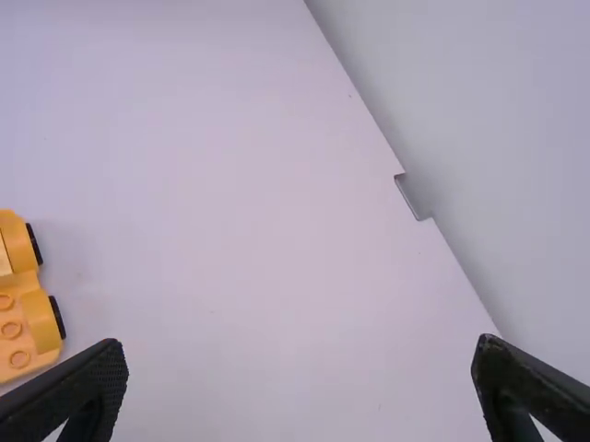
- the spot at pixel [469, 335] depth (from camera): 393 millimeters.
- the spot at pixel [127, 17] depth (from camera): 348 millimeters.
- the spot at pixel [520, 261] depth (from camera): 407 millimeters.
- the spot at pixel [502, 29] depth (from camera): 368 millimeters.
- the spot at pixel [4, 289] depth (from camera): 195 millimeters.
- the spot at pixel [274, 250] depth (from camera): 316 millimeters.
